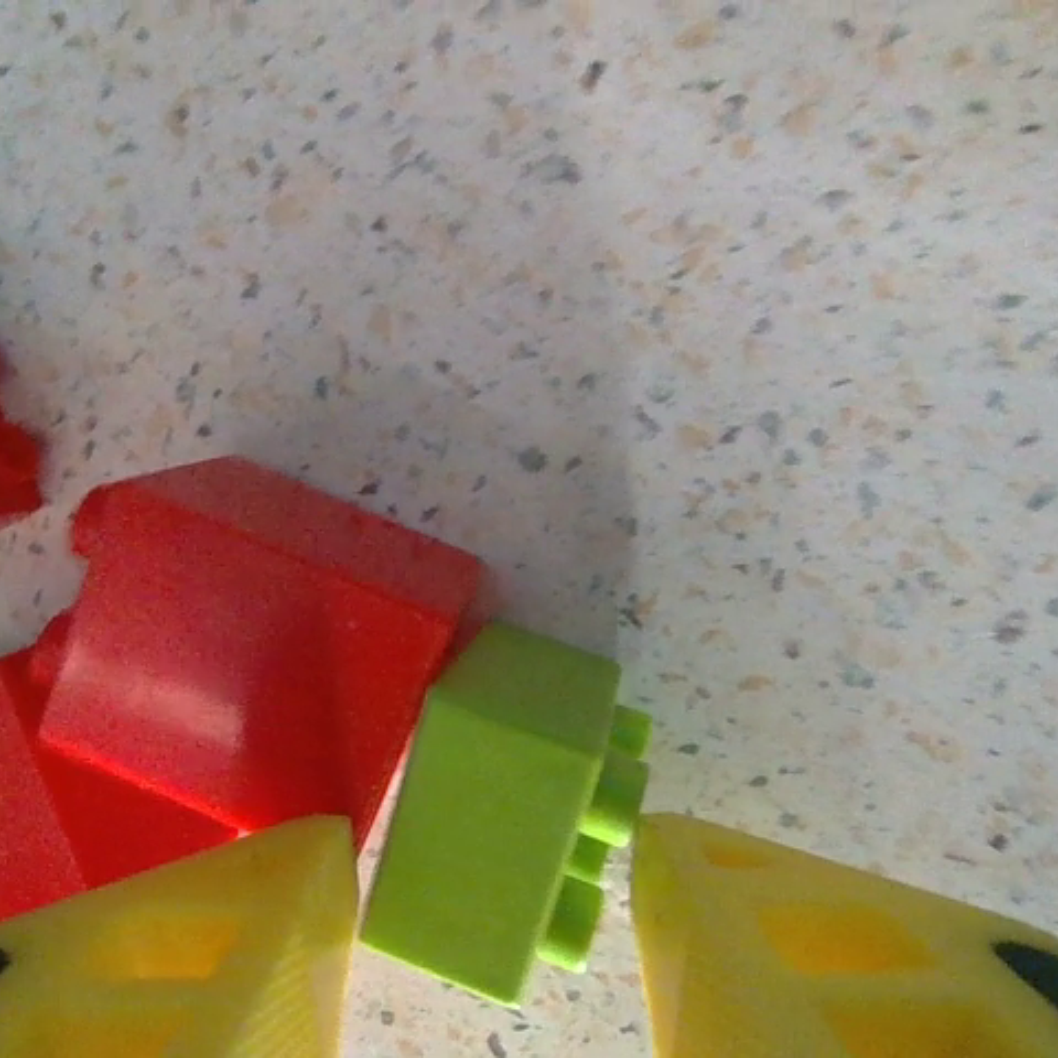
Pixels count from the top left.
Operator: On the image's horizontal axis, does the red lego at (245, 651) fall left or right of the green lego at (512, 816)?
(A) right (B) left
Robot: B
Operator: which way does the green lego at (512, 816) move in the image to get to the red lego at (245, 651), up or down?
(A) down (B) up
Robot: B
